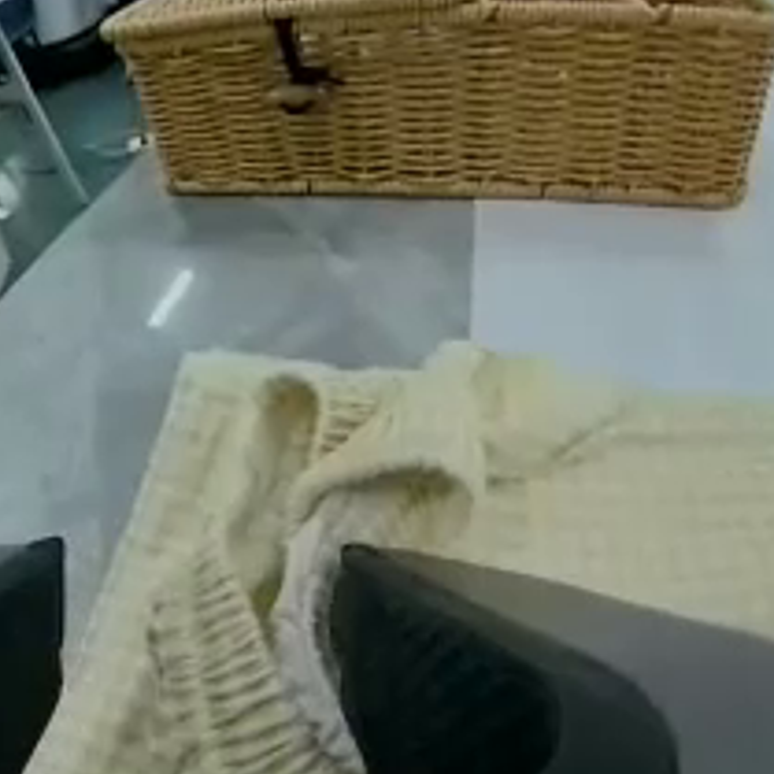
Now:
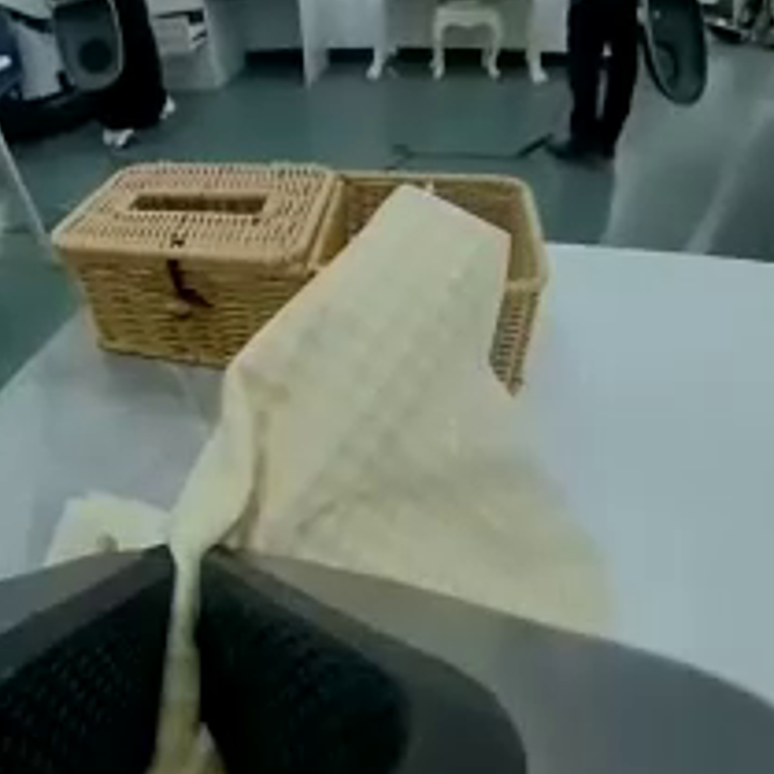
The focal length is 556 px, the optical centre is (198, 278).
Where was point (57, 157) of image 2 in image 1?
[81, 100]
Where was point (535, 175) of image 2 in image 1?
hidden
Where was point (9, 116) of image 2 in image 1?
[27, 56]
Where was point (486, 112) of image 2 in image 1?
hidden
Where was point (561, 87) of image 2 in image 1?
hidden
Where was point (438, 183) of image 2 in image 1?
out of view
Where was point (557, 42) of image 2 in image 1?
out of view
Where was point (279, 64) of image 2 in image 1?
out of view
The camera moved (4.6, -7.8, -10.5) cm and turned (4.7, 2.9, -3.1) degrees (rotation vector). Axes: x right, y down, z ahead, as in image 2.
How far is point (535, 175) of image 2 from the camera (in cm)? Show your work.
Same point in image 1: hidden, so can't triangulate
Estimated depth ~ 201.2 cm
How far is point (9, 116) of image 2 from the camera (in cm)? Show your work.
Same point in image 1: (27, 56)
Lens distortion: too large to triangulate
Estimated depth ~ 310.3 cm
